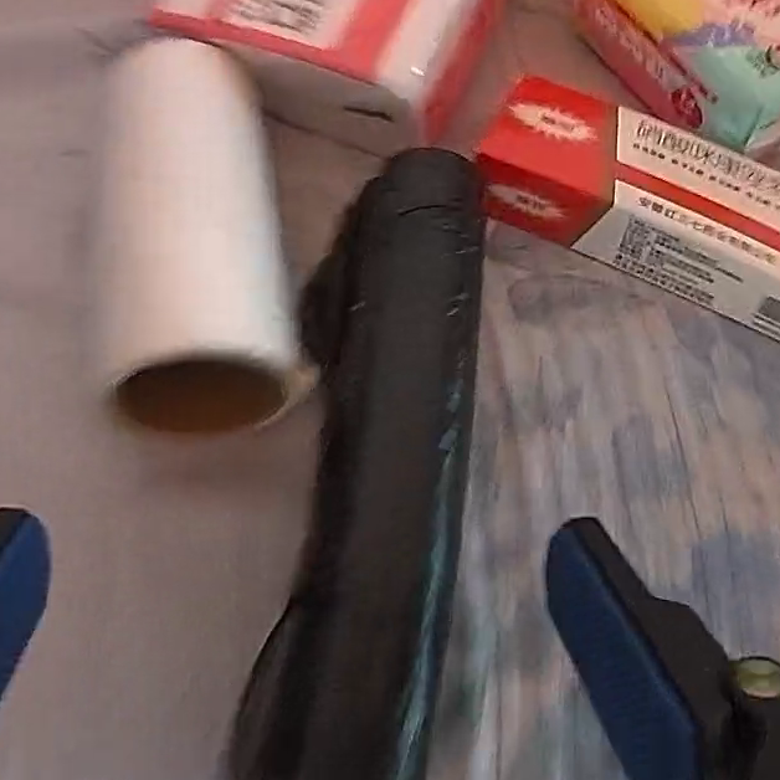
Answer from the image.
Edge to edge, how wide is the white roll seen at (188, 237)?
4.3 centimetres
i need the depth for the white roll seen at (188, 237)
15.8 centimetres
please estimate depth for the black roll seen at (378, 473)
13.9 centimetres
